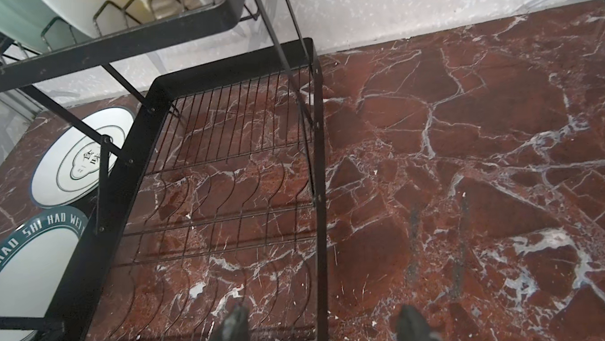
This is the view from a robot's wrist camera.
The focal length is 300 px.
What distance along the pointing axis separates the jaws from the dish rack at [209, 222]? About 25.9 cm
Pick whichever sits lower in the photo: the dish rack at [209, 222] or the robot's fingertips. The robot's fingertips
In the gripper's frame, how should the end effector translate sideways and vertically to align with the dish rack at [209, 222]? 15.3 cm to the left, then 18.2 cm down
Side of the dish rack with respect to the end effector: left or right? Left
